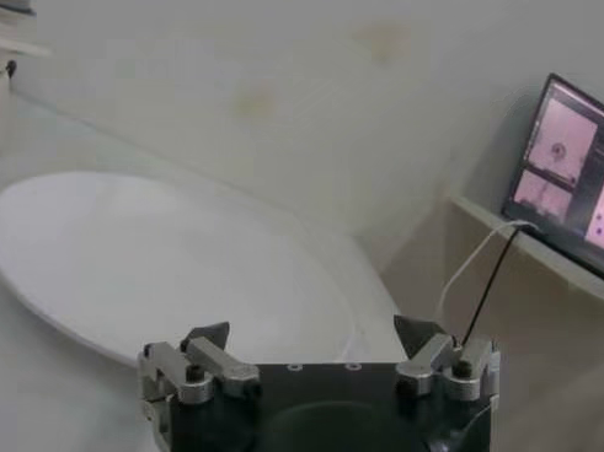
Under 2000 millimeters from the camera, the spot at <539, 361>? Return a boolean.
True
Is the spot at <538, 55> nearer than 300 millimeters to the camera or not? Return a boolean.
False
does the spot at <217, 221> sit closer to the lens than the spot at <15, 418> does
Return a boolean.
False
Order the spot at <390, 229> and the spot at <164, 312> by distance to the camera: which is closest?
spot at <164, 312>
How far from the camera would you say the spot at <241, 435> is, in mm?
124
